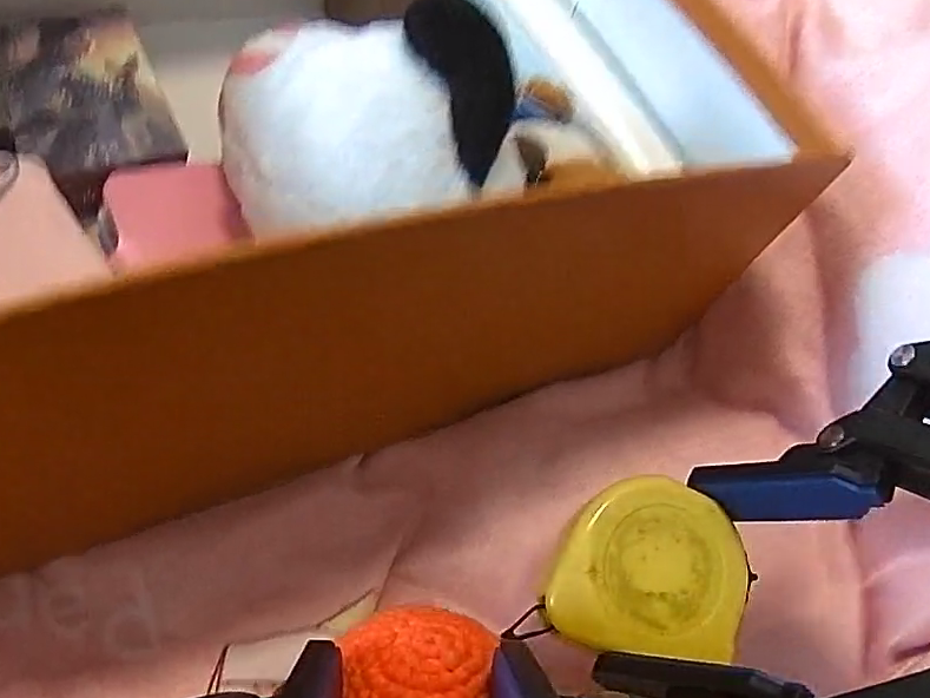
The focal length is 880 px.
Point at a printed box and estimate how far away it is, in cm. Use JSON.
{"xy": [83, 80], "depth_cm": 26.7}
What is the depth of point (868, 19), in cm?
36.8
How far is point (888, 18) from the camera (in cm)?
36.7
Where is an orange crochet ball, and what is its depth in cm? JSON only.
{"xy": [415, 696], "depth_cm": 14.6}
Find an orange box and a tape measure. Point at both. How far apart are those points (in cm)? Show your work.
Orange box: at (248, 422), depth: about 20.5 cm
Tape measure: at (648, 570), depth: about 21.3 cm
Difference in the image plane: about 10.4 cm
Depth difference = 21.3 - 20.5 = 0.8 cm
Total distance = sqrt(difference in the image plane^2 + depth difference^2) = sqrt(10.4^2 + 0.8^2) = 10.4 cm
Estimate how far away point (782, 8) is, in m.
0.334
